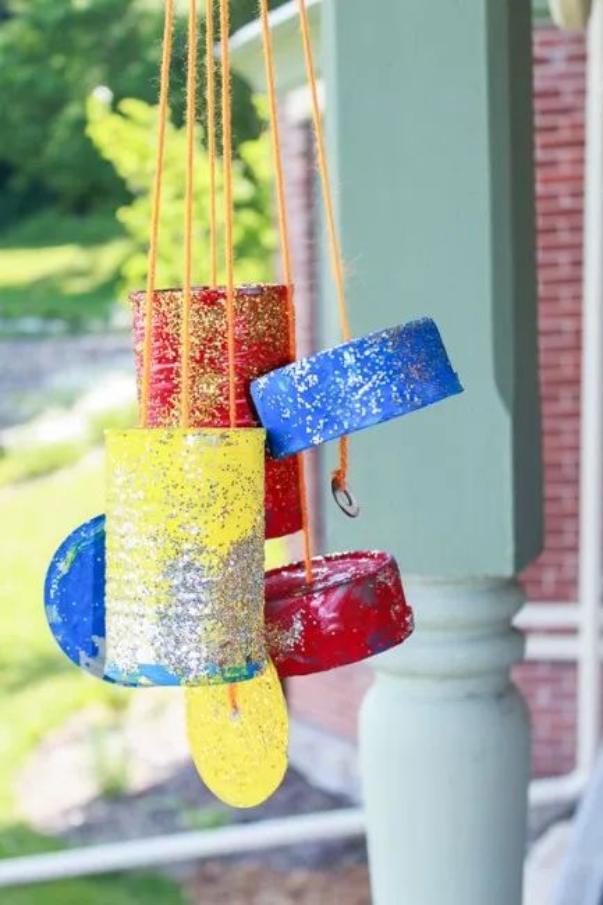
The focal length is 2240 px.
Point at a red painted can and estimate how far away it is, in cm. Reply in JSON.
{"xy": [213, 371], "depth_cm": 101.6}
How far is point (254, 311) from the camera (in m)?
1.033
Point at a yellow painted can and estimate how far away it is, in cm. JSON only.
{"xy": [184, 554], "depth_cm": 94.2}
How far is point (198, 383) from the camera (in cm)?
101.3
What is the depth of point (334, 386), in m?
0.968
